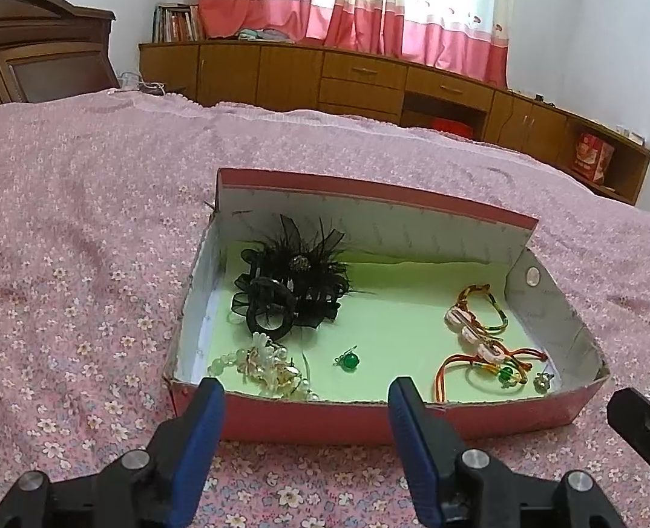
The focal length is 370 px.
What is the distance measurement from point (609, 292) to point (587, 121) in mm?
1976

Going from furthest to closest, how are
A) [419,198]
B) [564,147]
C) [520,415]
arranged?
1. [564,147]
2. [419,198]
3. [520,415]

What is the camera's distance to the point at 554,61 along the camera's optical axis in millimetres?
2200

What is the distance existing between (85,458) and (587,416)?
33.1 centimetres

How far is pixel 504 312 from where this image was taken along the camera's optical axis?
1.009 ft

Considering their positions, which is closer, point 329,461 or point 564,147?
point 329,461

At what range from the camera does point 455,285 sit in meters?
0.315

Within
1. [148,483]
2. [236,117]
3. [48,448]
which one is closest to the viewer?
[148,483]

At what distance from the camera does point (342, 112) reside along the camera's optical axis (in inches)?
83.62

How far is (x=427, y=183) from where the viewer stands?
0.535m

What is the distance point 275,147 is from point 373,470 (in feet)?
1.627

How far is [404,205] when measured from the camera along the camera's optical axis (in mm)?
282

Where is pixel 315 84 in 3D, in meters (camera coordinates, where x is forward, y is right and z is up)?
(2.040, -0.043, 1.071)

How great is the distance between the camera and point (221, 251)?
0.290 meters

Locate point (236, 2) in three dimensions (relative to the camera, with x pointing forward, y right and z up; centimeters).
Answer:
(193.3, -53.8, 172.4)

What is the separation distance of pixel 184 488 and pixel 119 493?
1.5cm

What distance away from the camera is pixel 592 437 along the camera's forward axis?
0.195 meters

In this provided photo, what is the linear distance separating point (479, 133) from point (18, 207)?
2.461 metres

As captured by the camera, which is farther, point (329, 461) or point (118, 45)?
point (118, 45)

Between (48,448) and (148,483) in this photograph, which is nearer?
(148,483)

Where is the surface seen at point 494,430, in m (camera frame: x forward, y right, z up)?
(0.186, 0.101, -0.095)

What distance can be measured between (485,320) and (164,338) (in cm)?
24.9

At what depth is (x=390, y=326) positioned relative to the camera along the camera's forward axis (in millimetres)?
268
